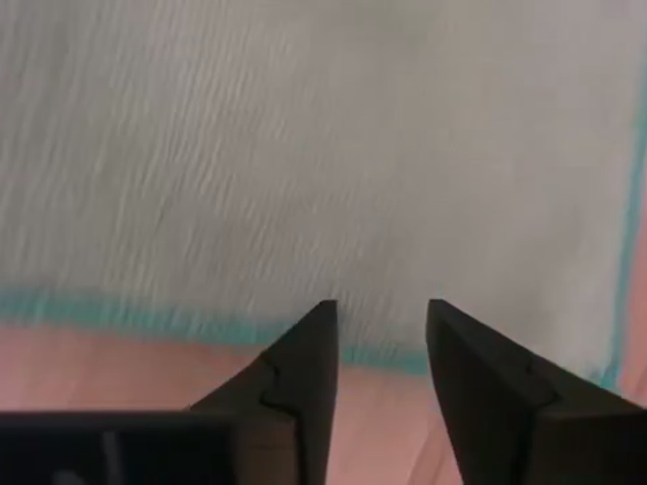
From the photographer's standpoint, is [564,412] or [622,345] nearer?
[564,412]

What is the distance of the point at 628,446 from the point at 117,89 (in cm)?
11.8

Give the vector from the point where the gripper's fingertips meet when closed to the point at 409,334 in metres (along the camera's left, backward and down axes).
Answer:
(-0.009, -0.016, 0.007)

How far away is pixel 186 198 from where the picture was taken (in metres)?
0.111

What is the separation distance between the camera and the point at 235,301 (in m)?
0.114

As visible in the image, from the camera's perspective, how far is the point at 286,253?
117 millimetres

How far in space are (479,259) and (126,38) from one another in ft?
0.365

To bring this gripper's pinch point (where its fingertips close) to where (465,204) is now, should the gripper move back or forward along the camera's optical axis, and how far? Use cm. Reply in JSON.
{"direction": "forward", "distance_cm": 1.9}

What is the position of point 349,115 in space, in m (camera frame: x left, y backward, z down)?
(-0.007, -0.120, -0.035)

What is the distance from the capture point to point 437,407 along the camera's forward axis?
5.02 inches

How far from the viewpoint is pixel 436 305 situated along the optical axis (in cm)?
10.2

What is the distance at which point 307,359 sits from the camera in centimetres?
7.3

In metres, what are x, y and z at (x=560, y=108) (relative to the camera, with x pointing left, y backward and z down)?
(-0.075, -0.135, -0.043)

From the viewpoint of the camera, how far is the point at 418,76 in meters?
0.124

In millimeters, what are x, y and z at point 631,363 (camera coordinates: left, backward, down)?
(-106, -144, 42)

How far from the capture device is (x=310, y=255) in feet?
0.387

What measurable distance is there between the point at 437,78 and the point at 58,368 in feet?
0.409

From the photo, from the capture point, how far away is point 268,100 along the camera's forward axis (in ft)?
0.376

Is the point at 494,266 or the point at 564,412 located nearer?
the point at 564,412

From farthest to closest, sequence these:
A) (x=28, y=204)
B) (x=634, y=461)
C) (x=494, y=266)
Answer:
1. (x=494, y=266)
2. (x=28, y=204)
3. (x=634, y=461)

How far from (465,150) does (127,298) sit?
0.331 feet

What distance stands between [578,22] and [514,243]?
7.5 cm

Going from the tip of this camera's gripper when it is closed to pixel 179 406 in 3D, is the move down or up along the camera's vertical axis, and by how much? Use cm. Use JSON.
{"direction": "down", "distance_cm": 2.1}

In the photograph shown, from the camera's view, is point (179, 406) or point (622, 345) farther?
point (622, 345)

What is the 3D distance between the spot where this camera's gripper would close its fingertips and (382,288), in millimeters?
16

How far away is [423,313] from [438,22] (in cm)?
8.5

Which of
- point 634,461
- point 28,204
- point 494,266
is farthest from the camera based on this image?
point 494,266
